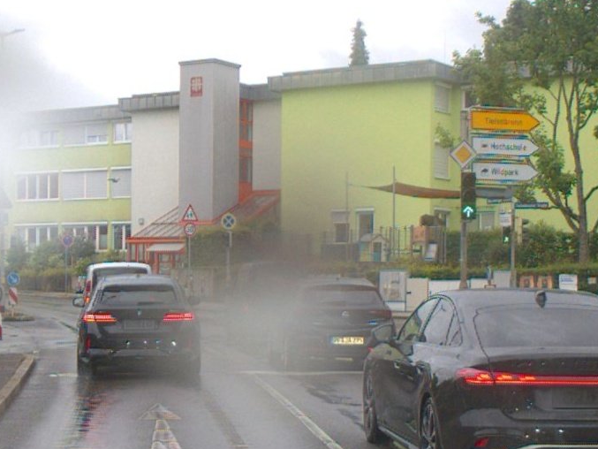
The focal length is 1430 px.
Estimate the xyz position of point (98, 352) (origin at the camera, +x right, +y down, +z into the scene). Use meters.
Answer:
(-2.94, 1.78, 20.71)

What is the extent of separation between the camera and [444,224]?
6567cm

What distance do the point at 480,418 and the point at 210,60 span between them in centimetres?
6785

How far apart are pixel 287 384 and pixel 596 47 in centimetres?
3687

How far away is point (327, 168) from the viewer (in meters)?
74.5

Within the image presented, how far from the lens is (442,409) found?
10.5 meters

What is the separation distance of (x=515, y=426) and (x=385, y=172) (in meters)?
63.3

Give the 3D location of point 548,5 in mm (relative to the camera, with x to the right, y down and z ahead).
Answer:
(8980, -7502, 52442)

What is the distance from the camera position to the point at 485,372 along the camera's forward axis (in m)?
9.91

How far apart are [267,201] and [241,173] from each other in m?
2.58

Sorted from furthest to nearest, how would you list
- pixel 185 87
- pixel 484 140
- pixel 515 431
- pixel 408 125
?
1. pixel 185 87
2. pixel 408 125
3. pixel 484 140
4. pixel 515 431

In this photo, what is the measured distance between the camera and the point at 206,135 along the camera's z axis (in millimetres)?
76519

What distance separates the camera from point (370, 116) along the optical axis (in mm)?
73348

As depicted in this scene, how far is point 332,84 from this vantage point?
74.6m

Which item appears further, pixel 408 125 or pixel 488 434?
pixel 408 125

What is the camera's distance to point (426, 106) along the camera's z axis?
71.8 meters

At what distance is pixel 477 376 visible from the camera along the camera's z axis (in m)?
9.82

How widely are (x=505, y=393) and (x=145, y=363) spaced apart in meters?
11.8

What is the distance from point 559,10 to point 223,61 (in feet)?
93.7

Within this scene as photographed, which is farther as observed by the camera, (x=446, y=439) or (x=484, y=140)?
(x=484, y=140)

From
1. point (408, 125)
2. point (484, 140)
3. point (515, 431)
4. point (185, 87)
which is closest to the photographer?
point (515, 431)

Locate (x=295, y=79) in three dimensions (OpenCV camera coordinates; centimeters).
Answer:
(-20, -720, 7501)
